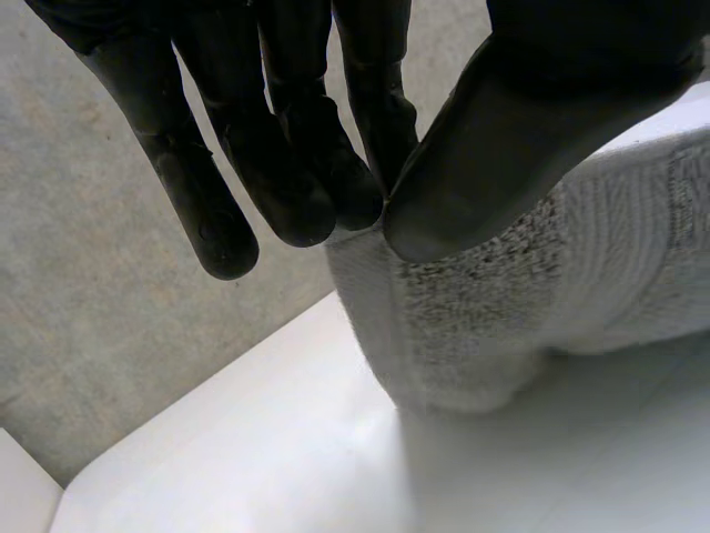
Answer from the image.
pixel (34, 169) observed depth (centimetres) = 57.2
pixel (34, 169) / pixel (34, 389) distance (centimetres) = 30.0
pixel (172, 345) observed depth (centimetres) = 66.4
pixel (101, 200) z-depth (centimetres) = 60.7
